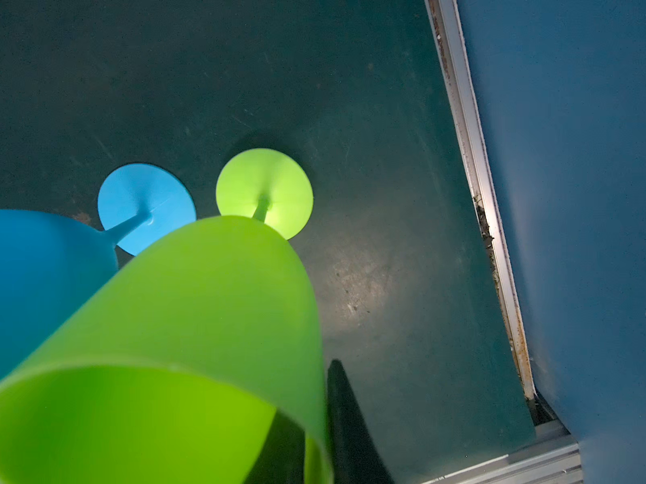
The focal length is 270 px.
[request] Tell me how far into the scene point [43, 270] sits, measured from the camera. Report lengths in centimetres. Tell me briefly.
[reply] From the lens, point [43, 270] is about 9.5cm away.
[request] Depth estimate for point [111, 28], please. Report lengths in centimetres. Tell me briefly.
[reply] Point [111, 28] has a depth from the camera of 16.4cm.
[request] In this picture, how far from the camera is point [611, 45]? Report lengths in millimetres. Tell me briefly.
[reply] Along the camera's viewing axis, point [611, 45] is 139mm out.
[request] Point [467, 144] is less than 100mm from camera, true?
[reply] No
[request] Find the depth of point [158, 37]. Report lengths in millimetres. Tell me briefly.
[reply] From the lens, point [158, 37] is about 168mm away.
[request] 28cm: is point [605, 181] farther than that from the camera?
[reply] No
